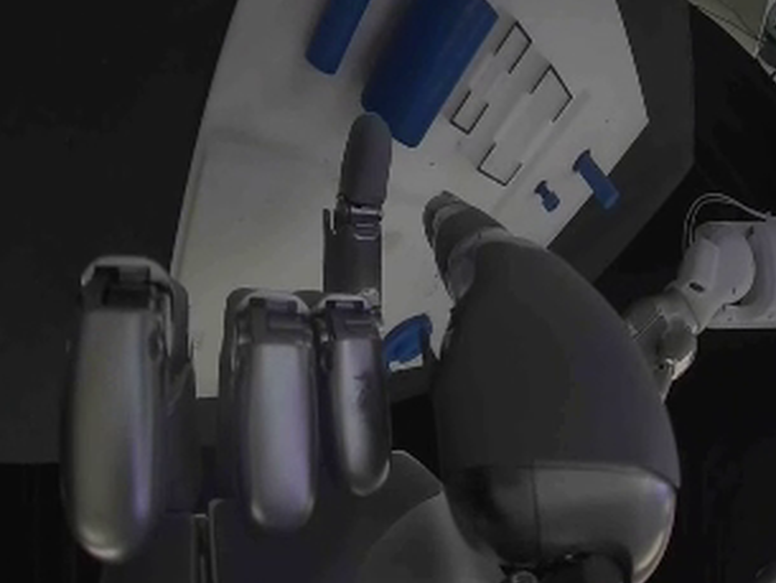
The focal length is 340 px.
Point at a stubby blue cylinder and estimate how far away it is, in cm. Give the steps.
Location: (441, 31)
Edges: (392, 34), (461, 76)
Apparent size = √((461 - 392)² + (76 - 34)²) = 81 px
True size ≈ 3.2 cm
Depth = focal length · true size / apparent size = 340 · 3.2 / 81 = 13.4 cm
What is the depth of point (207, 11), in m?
0.11
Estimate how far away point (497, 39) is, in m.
0.16
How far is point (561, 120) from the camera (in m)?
0.23
